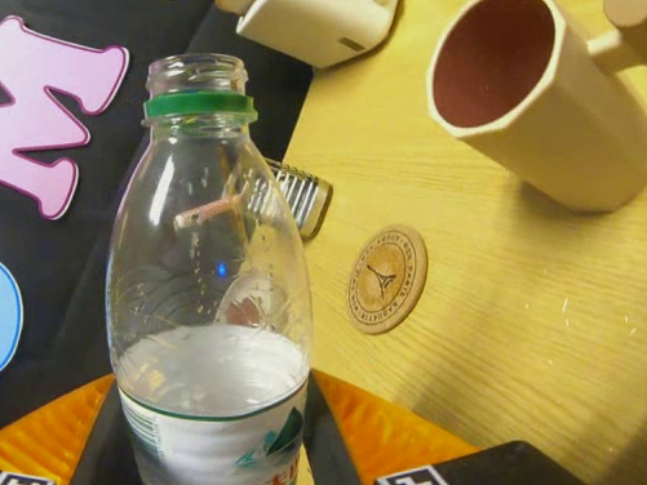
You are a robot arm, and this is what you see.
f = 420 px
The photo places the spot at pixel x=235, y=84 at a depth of 10.0 cm.
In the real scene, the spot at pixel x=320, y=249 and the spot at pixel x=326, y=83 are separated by 36.1 cm, point to point.
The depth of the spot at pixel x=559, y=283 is 20.1 cm.
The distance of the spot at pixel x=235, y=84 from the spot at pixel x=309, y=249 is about 36.0 cm.
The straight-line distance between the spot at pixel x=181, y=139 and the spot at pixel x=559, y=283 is 20.1 cm.
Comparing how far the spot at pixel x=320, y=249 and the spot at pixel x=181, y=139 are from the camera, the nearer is the spot at pixel x=181, y=139.
